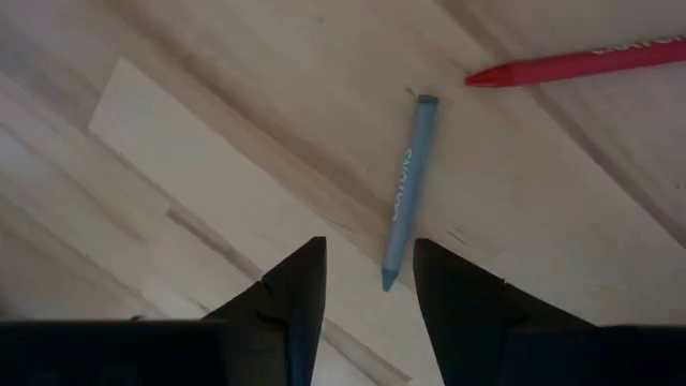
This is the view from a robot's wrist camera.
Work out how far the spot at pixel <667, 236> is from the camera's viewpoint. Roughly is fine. 14 cm, roughly.
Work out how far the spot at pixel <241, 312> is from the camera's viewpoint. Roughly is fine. 6 cm, roughly.
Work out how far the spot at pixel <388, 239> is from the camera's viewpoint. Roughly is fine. 16 cm, roughly.
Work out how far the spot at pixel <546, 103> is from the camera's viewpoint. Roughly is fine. 13 cm, roughly.
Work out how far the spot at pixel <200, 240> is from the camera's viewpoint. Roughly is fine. 17 cm, roughly.
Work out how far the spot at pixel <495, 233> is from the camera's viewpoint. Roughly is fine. 15 cm, roughly.
